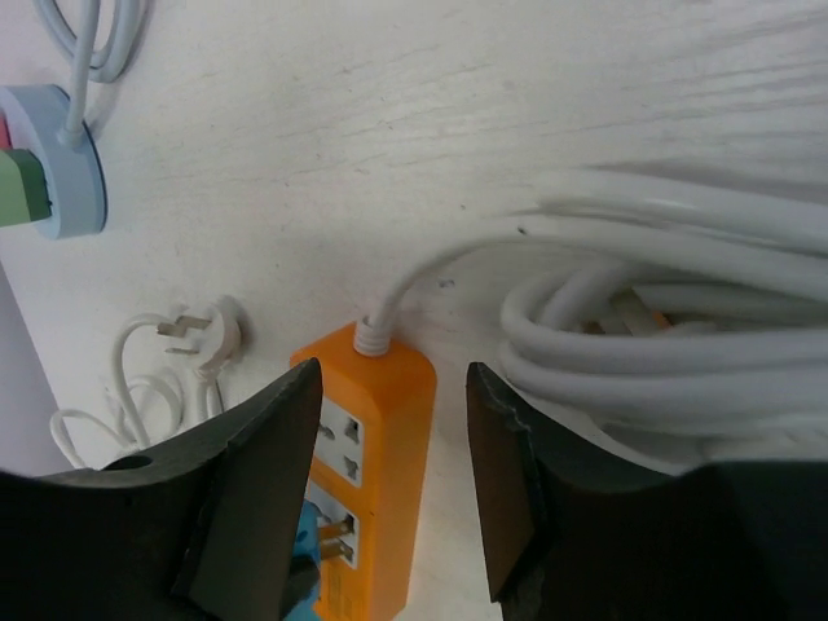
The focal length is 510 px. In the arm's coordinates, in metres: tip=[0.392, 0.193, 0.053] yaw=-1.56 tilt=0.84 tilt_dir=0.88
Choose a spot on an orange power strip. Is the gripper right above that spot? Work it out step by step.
Orange power strip: at (378, 408)
Spot straight below the gripper: (465, 336)
Error right in the picture ≈ -0.012 m
Error up in the picture ≈ -0.020 m
Picture right, in the arm's axes = (cos(yaw), sin(yaw)) = (cos(-1.56), sin(-1.56)) = (0.011, -1.000)
Picture up, in the arm's axes = (-sin(yaw), cos(yaw)) = (1.000, 0.011)
Move = error right · picture right + error up · picture up = -0.012 · (0.011, -1.000) + (-0.020) · (1.000, 0.011) = (-0.020, 0.012) m
New position = tip + move = (0.392, 0.193) + (-0.020, 0.012) = (0.372, 0.205) m
Length of the move = √((-0.020)² + 0.012²) = 0.023 m
Lined up (within 0.02 m)? 0.023 ≥ 0.02, so no
